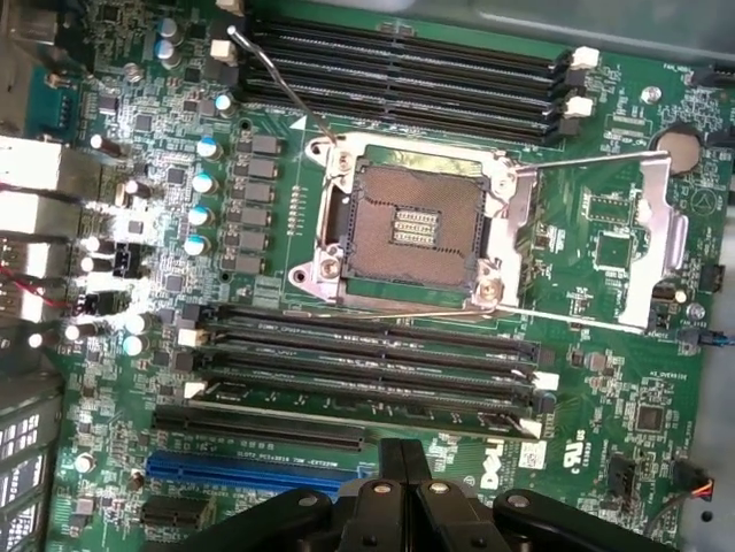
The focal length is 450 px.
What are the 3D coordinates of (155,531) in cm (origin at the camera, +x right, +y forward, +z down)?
(-9.5, 20.1, 11.2)

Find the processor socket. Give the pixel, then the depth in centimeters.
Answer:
[416, 222], 20.3 centimeters

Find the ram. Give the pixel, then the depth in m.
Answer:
[357,411], 0.182 m

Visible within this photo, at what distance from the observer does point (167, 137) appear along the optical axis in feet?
0.646

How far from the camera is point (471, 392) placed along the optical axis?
20.1 cm

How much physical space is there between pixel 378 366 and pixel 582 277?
0.102 m

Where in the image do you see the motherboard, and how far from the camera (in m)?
(597, 220), 0.207 m

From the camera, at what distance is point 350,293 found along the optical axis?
20.1 centimetres

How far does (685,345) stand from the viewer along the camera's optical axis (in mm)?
210

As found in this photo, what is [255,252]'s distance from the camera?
199 millimetres

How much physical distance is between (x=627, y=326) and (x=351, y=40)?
0.160m

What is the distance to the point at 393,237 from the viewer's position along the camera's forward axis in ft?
0.661

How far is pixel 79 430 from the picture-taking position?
0.648 ft

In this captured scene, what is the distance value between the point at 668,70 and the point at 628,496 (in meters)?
0.196

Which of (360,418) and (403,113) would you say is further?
(403,113)

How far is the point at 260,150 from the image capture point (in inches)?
7.55

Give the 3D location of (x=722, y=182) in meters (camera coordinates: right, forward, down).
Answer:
(0.166, 0.208, -0.046)

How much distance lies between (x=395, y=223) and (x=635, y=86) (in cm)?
12.8
